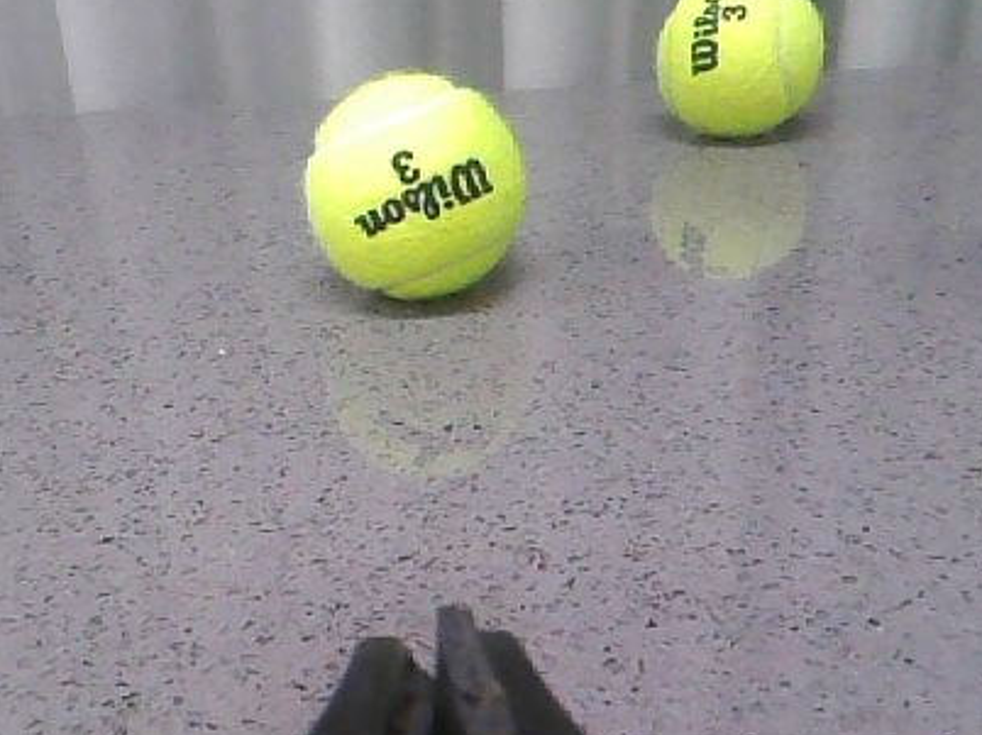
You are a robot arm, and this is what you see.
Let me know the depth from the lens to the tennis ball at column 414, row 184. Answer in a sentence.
The z-distance from the camera to the tennis ball at column 414, row 184 is 34.4 centimetres.
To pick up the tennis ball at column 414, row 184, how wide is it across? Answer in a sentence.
In reality, the tennis ball at column 414, row 184 is 6.5 centimetres wide.
